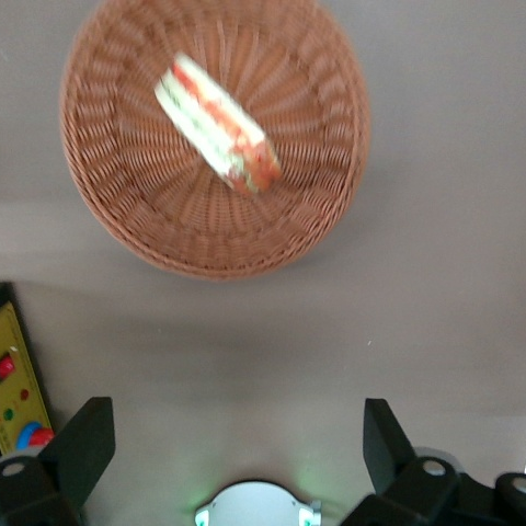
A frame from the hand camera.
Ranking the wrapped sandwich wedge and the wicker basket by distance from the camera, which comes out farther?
the wicker basket

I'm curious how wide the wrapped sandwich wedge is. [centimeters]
approx. 5.2 cm

